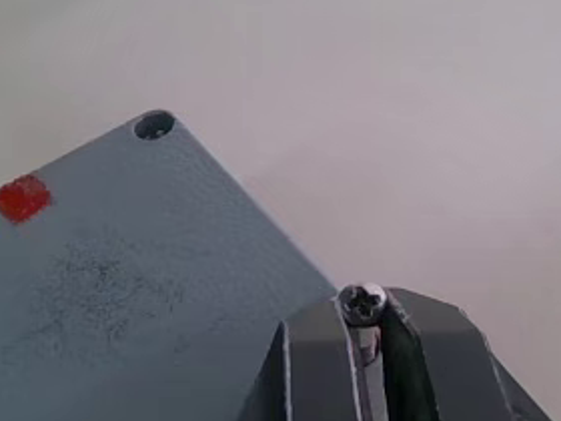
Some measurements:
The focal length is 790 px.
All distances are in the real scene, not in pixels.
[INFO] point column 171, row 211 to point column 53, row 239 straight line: 21 millimeters
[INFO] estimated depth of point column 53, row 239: 135 millimeters
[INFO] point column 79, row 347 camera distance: 119 millimeters
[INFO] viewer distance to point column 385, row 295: 104 millimeters
